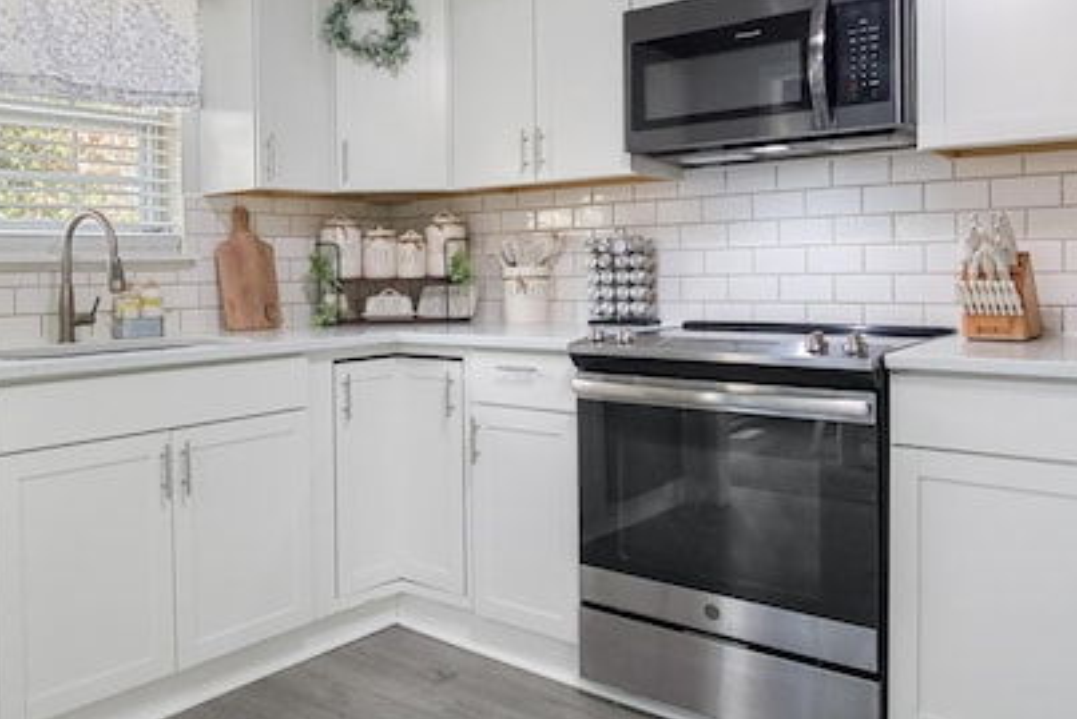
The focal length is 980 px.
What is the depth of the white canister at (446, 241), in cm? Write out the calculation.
Edge pixels: (446, 212), (446, 278)
Physical size ≈ 24.5 cm
Apparent size = 278 - 212 = 66 px
Distance from the camera = focal length · physical size / apparent size = 980 · 24.5 / 66 = 363.8 cm
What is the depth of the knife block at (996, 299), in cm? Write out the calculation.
Edge pixels: (1019, 251), (1019, 342)
Physical size ≈ 22.1 cm
Apparent size = 342 - 251 = 91 px
Distance from the camera = focal length · physical size / apparent size = 980 · 22.1 / 91 = 238.0 cm
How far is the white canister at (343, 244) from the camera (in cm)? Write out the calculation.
Edge pixels: (342, 216), (342, 279)
Physical size ≈ 23.8 cm
Apparent size = 279 - 216 = 63 px
Distance from the camera = focal length · physical size / apparent size = 980 · 23.8 / 63 = 370.2 cm
